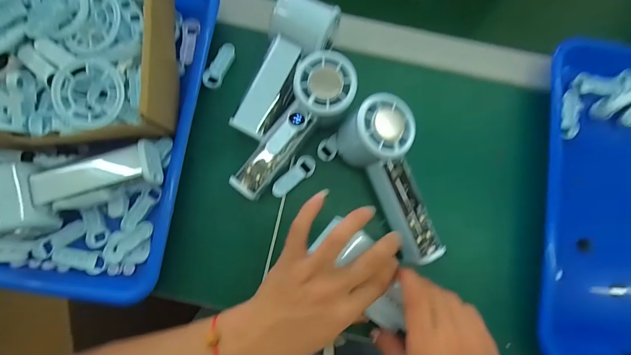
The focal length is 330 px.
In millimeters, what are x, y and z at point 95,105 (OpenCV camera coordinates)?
(-183, -60, 271)

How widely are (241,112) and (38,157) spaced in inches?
7.59

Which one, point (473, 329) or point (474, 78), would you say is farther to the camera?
point (474, 78)

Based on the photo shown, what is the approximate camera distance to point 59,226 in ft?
1.007

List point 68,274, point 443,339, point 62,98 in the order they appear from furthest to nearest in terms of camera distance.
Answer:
point 68,274 → point 62,98 → point 443,339

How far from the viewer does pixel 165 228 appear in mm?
302

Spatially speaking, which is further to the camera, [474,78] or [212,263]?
[474,78]

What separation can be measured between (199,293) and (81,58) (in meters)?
0.230

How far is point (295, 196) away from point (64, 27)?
0.816 ft

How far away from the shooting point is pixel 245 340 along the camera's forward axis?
0.240 meters

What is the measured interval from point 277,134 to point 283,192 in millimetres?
65

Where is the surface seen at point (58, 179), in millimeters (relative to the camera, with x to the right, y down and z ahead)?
(-230, 1, 292)

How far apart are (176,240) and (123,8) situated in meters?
0.210

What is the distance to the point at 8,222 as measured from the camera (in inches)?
10.71

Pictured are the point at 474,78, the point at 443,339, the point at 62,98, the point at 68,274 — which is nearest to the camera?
the point at 443,339

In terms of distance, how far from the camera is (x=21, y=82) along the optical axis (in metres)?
0.266

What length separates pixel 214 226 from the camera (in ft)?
1.069

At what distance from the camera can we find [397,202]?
0.301 meters

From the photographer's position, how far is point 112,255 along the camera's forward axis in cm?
31.4

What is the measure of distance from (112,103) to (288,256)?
191mm

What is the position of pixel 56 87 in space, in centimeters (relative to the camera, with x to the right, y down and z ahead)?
(-20.7, -7.2, 26.1)

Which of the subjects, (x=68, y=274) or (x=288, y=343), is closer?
(x=288, y=343)

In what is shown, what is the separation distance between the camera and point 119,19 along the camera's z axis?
27.9cm
